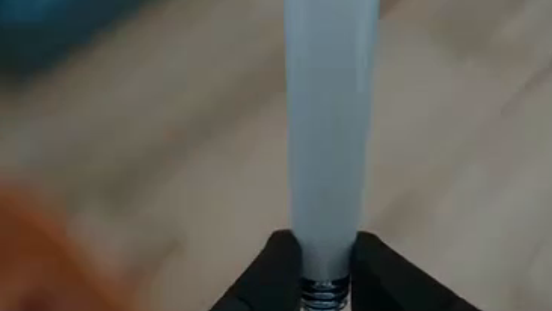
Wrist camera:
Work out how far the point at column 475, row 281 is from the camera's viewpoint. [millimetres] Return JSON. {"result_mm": 321}
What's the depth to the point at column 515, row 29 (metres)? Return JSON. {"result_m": 0.390}
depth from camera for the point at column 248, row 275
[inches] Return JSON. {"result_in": 3.2}
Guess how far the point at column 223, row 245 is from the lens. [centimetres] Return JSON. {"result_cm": 31.1}
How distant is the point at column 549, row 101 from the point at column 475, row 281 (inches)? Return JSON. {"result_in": 6.1}
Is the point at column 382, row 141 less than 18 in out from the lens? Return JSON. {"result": true}
